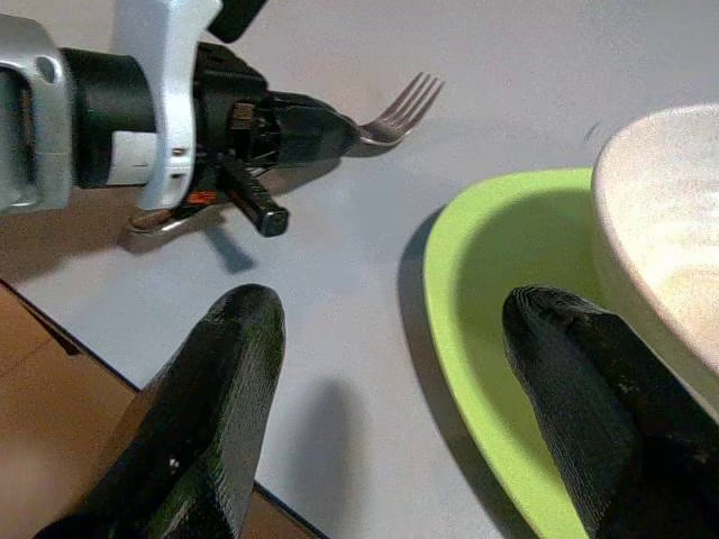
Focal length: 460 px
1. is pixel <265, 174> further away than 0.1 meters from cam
yes
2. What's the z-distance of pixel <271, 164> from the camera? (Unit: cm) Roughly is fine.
20
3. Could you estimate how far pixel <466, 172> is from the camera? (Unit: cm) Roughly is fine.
24
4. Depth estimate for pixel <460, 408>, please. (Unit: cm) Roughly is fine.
15
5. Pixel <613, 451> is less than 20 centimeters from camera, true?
yes
